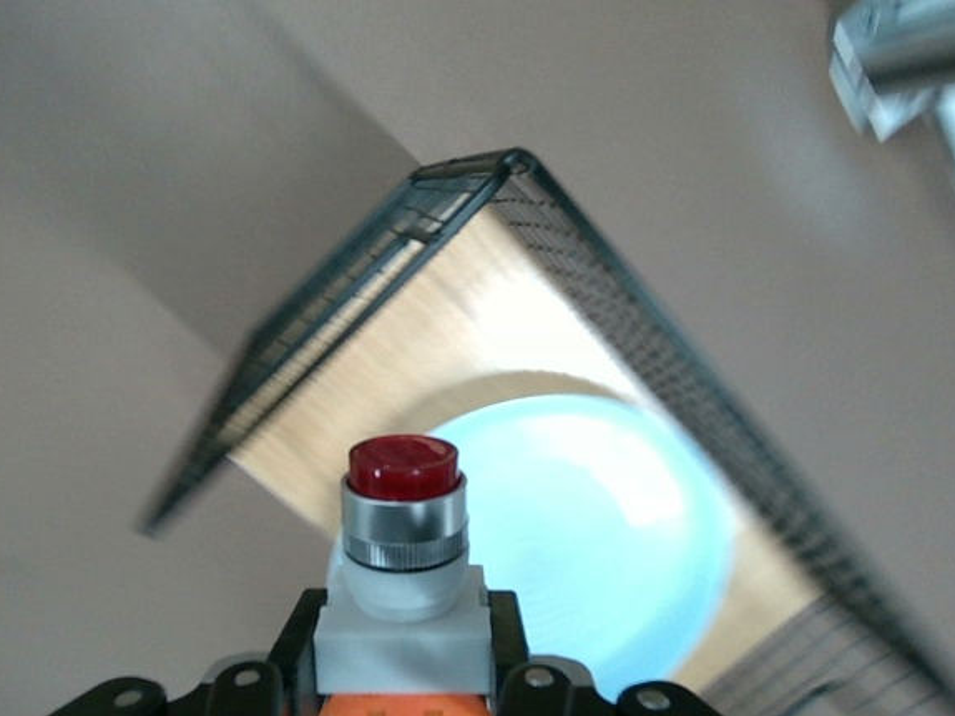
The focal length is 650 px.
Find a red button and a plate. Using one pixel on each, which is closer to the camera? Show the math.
Red button: at (394, 465), depth ~ 12.8 cm
Plate: at (600, 510), depth ~ 30.2 cm
Comparison: 12.8 < 30.2
Answer: red button
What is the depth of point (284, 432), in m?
0.28
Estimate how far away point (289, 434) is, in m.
0.28
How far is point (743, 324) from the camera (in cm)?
46.4
